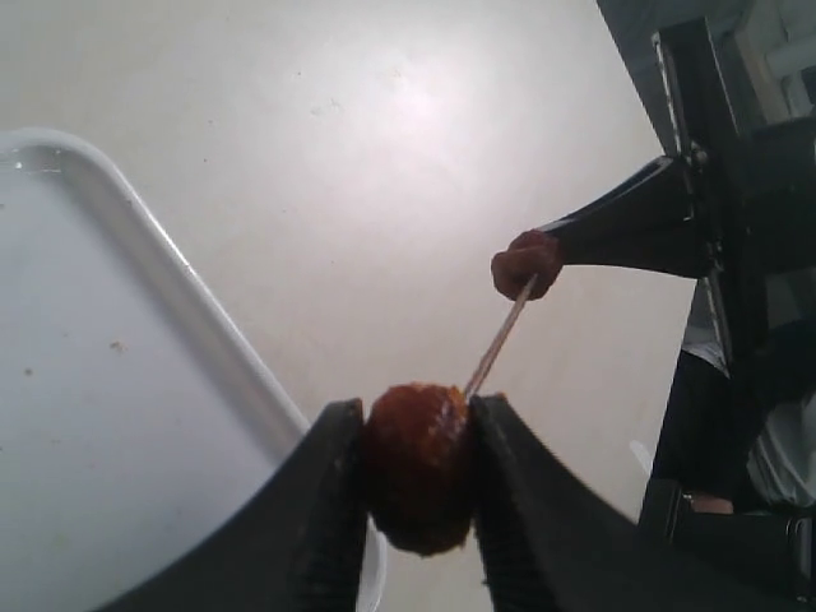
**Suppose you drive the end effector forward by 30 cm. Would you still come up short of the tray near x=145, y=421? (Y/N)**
N

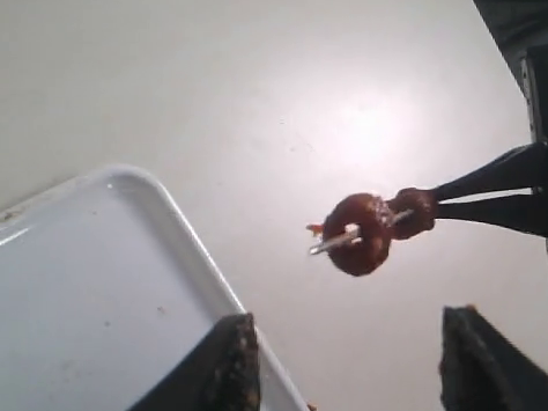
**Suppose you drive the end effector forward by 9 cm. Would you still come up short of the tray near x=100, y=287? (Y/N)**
Y

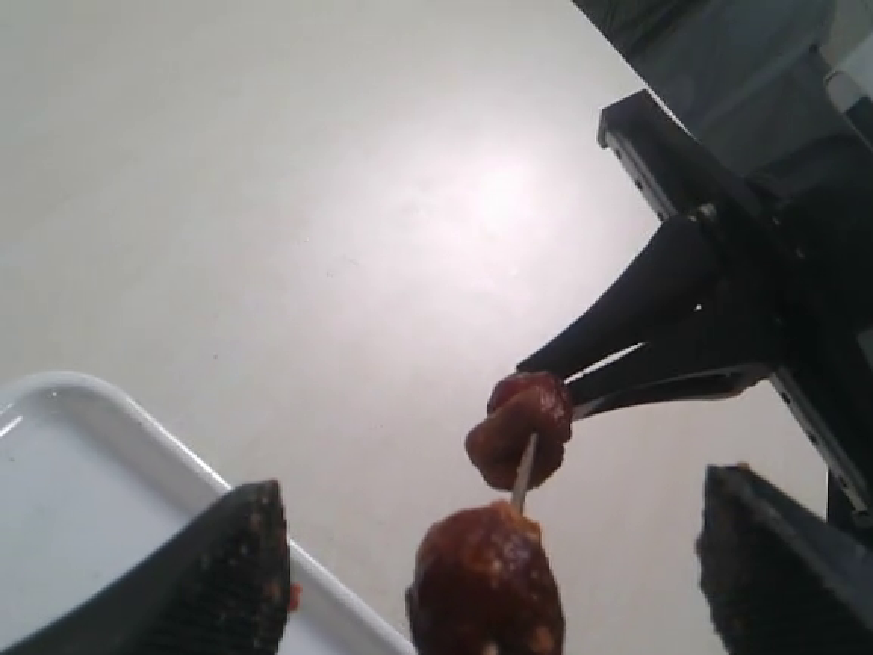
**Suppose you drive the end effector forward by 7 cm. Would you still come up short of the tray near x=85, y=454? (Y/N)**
Y

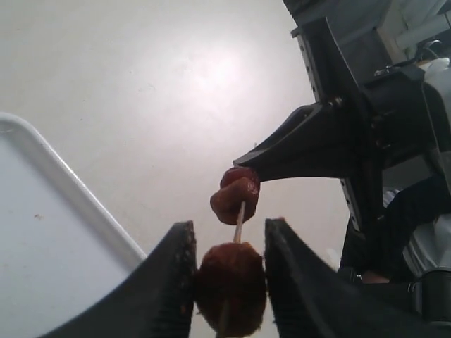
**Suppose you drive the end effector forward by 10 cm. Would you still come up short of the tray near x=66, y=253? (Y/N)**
Y

